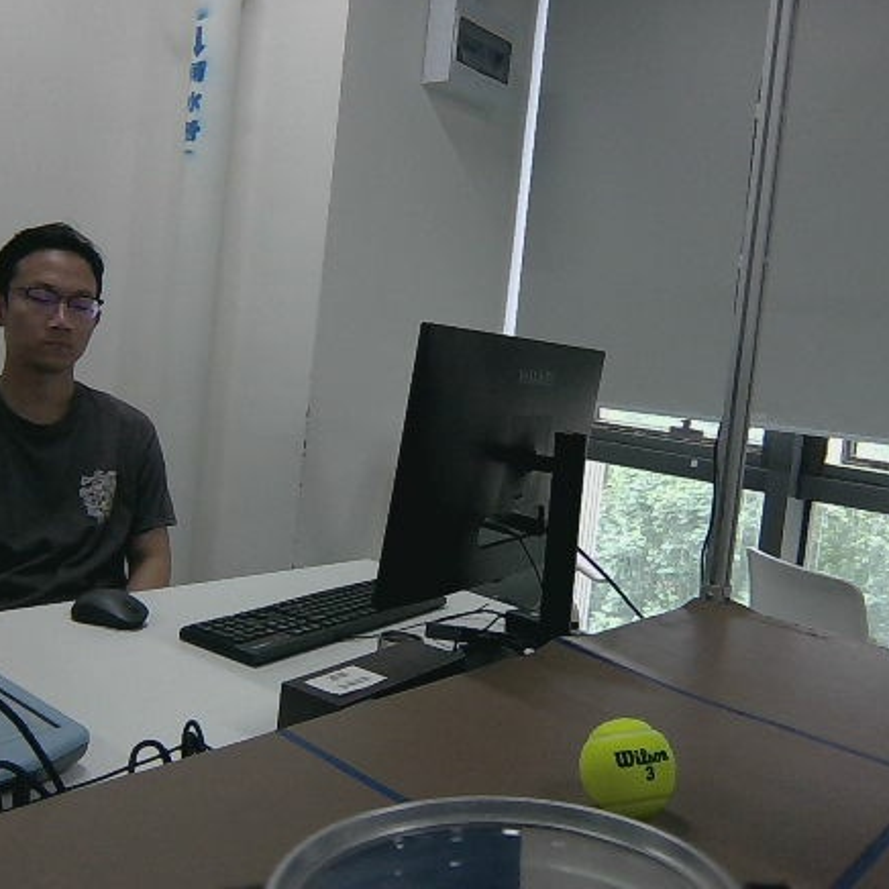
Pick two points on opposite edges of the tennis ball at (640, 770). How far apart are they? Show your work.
True span ≈ 6.7 cm
Opposite edges: (582, 751), (675, 782)
Span in pixels = √((675 − 582)² + (782 − 751)²) = 98 px
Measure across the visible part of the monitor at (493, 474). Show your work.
True span ≈ 31.6 cm
Opposite edges: (475, 588), (517, 337)
Span in pixels = √((517 − 475)² + (588 − 337)²) = 254 px
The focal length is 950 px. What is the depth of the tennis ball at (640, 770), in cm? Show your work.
Depth = focal length × true span ÷ span in pixels = 950 × 6.7 ÷ 98 = 64.9 cm
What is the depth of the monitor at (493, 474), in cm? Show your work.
Depth = focal length × true span ÷ span in pixels = 950 × 31.6 ÷ 254 = 118.2 cm
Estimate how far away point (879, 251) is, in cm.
229.5
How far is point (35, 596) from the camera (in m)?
1.600
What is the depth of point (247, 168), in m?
2.456
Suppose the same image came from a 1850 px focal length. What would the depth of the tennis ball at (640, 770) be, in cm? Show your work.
Depth = focal length × true span ÷ span in pixels = 1850 × 6.7 ÷ 98 = 126.5 cm
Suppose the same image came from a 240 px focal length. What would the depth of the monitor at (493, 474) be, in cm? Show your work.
Depth = focal length × true span ÷ span in pixels = 240 × 31.6 ÷ 254 = 29.9 cm
